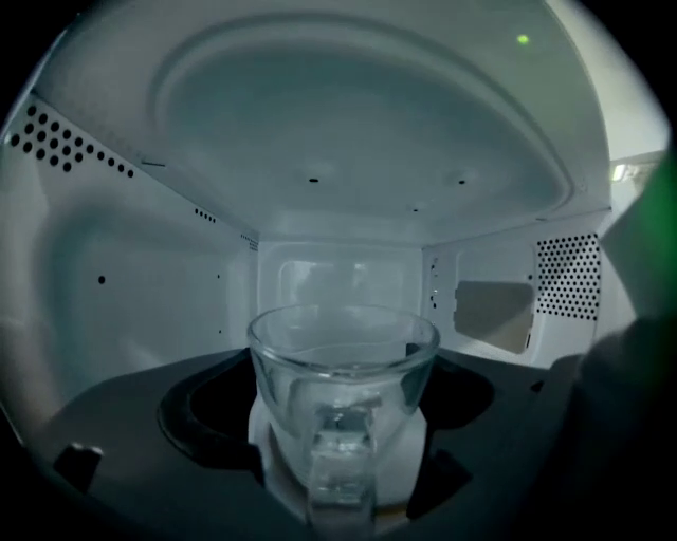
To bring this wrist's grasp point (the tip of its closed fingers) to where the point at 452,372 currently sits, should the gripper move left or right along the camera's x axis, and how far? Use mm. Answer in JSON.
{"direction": "right", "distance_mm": 45}

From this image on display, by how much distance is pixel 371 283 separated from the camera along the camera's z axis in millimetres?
255

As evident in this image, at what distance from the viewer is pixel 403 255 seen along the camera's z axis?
26.2cm

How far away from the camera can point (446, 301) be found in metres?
0.21

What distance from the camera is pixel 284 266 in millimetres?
240

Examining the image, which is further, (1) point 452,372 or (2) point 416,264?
(2) point 416,264

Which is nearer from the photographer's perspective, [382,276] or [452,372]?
[452,372]

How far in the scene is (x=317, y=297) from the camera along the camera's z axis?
24.5 cm

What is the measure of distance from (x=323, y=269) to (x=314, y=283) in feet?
0.08

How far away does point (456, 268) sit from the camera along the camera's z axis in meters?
0.20

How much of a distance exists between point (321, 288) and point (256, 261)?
0.357 ft

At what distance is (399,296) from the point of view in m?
0.26

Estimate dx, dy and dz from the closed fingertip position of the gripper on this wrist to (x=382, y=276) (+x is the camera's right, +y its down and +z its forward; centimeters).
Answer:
(6.6, -4.4, 14.7)

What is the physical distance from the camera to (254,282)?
226 millimetres

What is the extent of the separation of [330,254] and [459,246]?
19.1cm

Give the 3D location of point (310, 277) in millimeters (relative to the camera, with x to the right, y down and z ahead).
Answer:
(-42, 11, 244)

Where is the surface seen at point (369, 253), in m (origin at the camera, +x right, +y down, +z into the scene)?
(0.052, -0.028, 0.254)

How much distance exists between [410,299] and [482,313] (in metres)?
0.13

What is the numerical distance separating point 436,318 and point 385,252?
0.14 metres

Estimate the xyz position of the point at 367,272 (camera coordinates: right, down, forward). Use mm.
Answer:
(48, 3, 254)

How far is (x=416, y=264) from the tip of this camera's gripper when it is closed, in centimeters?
21.3

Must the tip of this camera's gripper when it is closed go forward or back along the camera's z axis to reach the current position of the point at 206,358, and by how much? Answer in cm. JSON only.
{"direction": "back", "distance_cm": 4.7}

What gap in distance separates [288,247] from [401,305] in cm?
21.2

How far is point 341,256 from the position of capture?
0.25 meters
